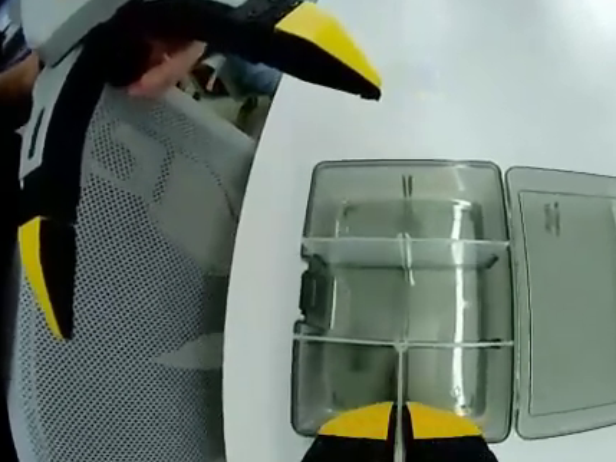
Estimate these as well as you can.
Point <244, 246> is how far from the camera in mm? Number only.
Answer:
243
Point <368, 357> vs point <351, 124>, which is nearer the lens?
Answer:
point <368, 357>
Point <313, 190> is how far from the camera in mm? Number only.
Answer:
185
